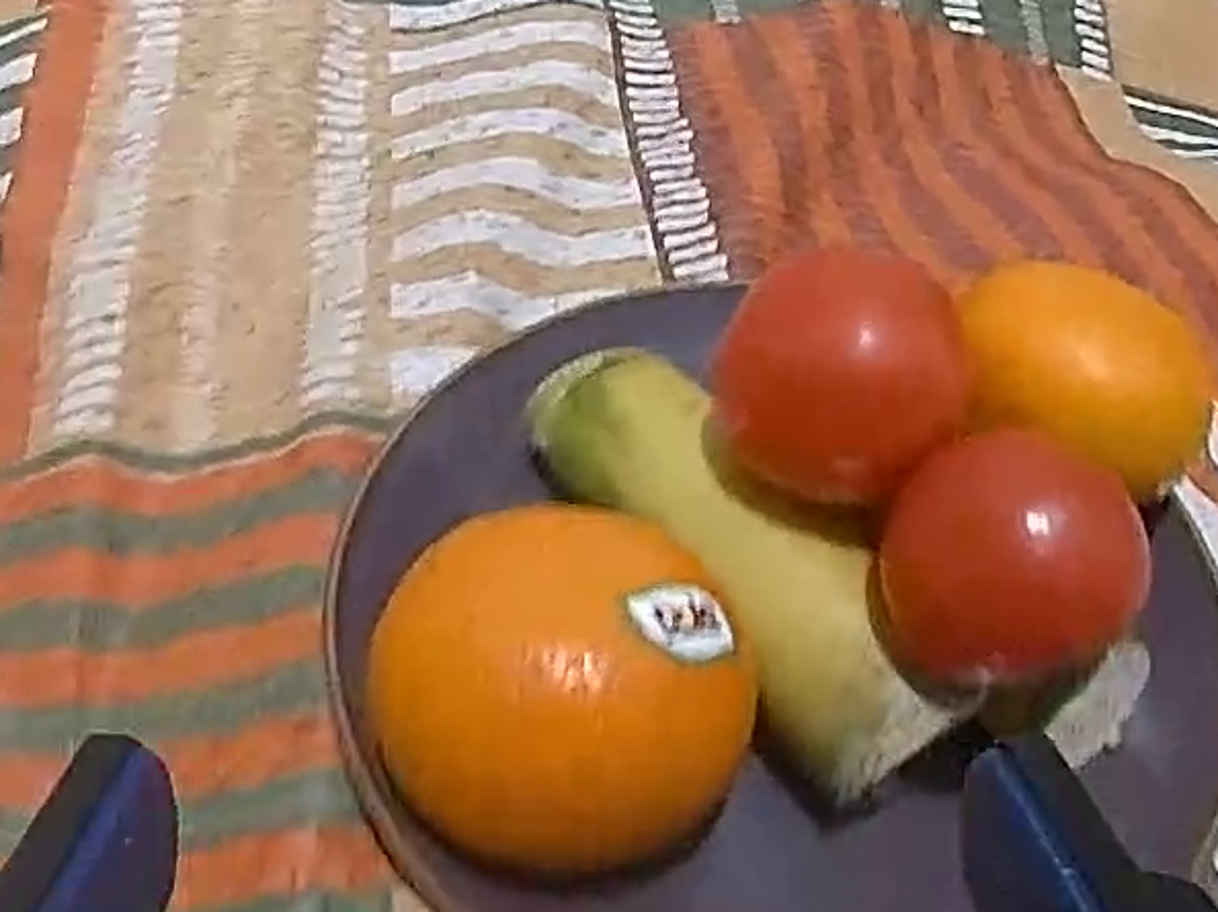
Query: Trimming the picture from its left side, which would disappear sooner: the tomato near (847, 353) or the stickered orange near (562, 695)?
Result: The stickered orange
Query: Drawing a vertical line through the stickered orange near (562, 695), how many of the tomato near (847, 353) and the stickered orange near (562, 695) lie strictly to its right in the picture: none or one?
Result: One
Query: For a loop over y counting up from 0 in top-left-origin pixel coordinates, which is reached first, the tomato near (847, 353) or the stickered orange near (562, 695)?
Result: The tomato
